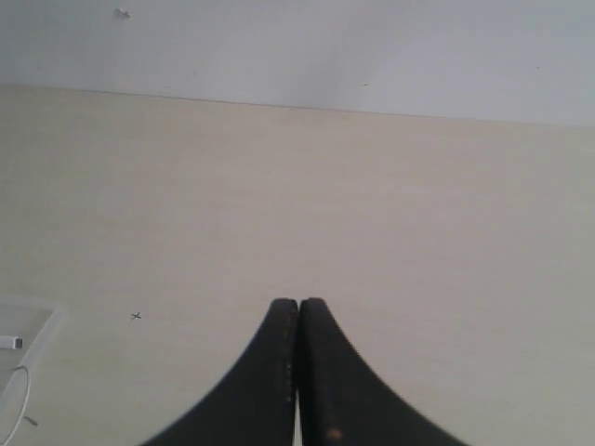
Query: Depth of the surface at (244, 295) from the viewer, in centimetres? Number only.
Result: 42.8
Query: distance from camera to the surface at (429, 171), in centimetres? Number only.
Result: 56.2
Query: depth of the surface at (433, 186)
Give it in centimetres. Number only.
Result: 54.0
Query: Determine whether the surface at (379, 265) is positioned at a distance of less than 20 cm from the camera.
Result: No
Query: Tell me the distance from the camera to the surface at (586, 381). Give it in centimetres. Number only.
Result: 35.4
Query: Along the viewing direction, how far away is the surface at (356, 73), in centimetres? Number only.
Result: 62.2
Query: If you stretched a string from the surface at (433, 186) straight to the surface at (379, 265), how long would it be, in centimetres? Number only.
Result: 14.5
